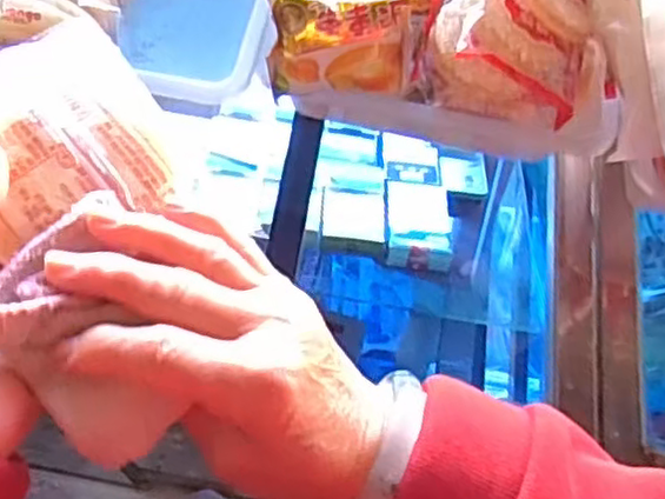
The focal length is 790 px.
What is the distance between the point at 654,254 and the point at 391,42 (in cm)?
37.8

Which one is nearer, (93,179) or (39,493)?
(93,179)

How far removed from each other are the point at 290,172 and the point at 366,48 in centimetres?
13.0

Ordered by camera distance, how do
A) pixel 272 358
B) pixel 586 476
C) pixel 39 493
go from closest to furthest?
pixel 272 358 < pixel 586 476 < pixel 39 493

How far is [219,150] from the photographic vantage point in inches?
29.66

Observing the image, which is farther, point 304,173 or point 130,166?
point 304,173

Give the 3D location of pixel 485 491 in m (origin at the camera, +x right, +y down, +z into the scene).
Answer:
(0.053, 0.084, 0.293)

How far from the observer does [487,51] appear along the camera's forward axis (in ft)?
1.54

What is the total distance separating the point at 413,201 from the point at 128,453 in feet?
1.64

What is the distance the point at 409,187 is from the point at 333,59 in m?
0.28

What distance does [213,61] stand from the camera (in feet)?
2.03

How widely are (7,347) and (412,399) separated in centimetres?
15.3

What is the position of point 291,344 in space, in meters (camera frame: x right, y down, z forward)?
(-0.015, 0.032, 0.277)

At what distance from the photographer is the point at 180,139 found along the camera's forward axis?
2.460 ft

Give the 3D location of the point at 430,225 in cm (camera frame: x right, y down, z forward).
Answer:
(8.8, -2.3, 72.7)

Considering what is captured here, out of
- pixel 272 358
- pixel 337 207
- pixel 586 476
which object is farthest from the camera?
pixel 337 207

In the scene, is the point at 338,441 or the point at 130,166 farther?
the point at 130,166

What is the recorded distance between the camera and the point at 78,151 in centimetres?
31.3

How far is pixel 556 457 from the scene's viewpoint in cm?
30.9

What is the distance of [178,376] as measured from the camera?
0.26 meters

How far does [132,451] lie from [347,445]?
7.6cm

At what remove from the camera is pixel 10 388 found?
10.93 inches

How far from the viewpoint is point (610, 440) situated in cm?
52.5
